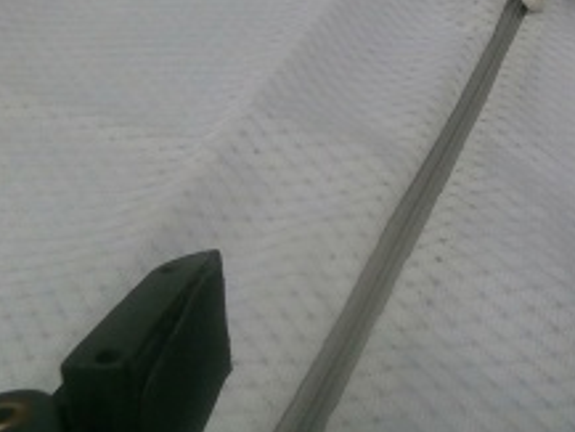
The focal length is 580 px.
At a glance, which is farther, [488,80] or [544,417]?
[488,80]

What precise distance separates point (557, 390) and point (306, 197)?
9.4 cm

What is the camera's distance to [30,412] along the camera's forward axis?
67 mm

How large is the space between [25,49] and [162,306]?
8.18 inches

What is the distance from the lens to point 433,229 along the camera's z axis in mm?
171

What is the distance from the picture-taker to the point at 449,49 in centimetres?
23.5

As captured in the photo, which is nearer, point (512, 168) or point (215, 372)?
point (215, 372)

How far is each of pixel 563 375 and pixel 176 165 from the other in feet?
0.450

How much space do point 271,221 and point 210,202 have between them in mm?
22

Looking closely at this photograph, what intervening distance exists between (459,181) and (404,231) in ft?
0.093

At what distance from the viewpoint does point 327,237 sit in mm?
174

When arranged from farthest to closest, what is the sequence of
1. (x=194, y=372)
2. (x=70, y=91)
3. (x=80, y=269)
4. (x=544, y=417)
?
1. (x=70, y=91)
2. (x=80, y=269)
3. (x=544, y=417)
4. (x=194, y=372)

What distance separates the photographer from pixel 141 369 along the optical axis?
2.76 inches

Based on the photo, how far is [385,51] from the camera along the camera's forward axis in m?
0.238

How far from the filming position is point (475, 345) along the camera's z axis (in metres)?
0.146

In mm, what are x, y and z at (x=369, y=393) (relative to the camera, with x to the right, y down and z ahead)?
(20, 44, 139)

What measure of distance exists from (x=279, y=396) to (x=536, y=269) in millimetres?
81

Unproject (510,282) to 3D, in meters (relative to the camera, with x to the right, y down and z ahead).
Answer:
(0.063, 0.019, 0.156)

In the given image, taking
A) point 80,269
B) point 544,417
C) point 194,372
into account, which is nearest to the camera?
point 194,372

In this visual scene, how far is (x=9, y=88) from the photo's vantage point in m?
0.235

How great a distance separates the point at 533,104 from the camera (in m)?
0.204

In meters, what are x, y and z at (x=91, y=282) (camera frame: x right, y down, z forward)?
(-0.055, 0.019, 0.172)

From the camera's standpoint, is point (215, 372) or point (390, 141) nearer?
point (215, 372)
